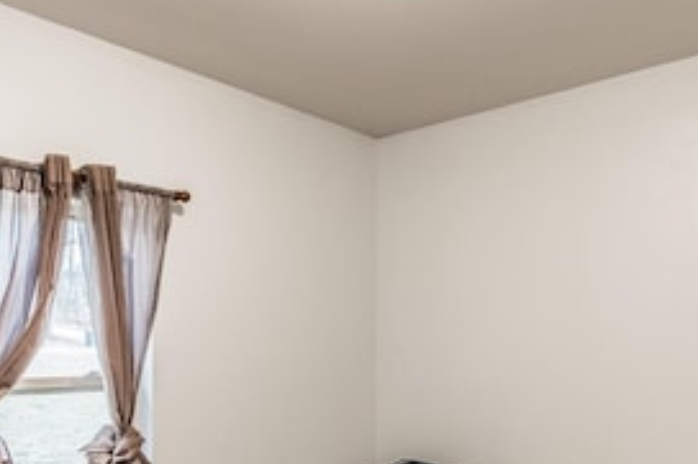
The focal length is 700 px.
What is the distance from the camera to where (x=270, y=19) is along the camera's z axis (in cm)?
269

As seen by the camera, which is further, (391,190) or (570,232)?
(391,190)

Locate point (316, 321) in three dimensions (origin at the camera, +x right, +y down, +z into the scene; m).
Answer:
(-0.18, 0.49, 3.62)

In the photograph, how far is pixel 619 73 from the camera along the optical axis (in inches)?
129

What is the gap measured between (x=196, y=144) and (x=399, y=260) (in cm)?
138

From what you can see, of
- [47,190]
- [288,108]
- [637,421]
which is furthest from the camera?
[288,108]

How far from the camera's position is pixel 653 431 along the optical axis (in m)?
2.98

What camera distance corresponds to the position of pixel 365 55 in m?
3.01

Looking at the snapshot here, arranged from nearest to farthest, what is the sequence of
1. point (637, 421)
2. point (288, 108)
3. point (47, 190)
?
point (47, 190)
point (637, 421)
point (288, 108)

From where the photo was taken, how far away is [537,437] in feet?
10.8

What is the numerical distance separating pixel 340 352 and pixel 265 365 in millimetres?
577

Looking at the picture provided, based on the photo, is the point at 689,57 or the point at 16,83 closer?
the point at 16,83

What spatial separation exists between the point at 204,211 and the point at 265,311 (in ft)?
1.88

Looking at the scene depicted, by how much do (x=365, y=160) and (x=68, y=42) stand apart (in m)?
1.83

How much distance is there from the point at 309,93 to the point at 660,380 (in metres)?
2.03

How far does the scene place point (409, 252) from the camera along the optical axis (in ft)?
12.9

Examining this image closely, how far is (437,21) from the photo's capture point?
108 inches

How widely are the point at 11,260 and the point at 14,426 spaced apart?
1.99ft

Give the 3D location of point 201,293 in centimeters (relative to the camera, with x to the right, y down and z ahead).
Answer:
(-66, 29, 305)

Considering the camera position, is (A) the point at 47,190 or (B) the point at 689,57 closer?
(A) the point at 47,190

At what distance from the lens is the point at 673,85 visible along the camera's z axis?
10.4 feet

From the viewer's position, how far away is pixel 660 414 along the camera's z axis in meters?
2.97

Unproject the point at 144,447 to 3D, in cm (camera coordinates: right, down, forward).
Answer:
(-84, 89, 272)
